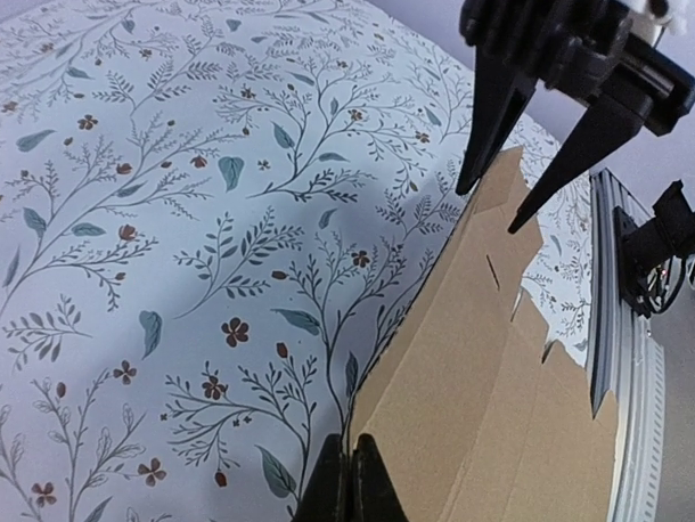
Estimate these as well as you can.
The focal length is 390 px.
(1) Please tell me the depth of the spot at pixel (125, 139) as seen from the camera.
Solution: 24.7 cm.
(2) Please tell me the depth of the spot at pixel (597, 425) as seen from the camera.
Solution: 28.1 cm.
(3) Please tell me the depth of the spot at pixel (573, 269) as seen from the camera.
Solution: 38.5 cm.
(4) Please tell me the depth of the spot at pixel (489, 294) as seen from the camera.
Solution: 26.5 cm.
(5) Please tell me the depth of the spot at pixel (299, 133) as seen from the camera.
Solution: 31.6 cm.
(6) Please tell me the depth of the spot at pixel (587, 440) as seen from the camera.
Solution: 26.4 cm.
